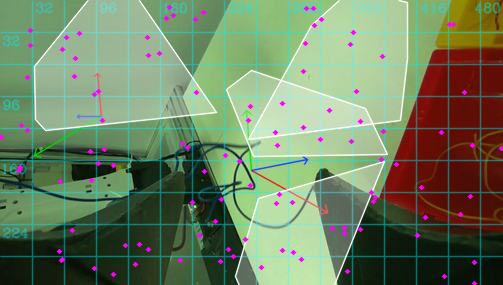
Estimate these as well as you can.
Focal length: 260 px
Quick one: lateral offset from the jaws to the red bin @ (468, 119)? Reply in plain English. That's 188 mm to the right.
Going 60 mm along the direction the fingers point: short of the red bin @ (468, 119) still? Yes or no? yes
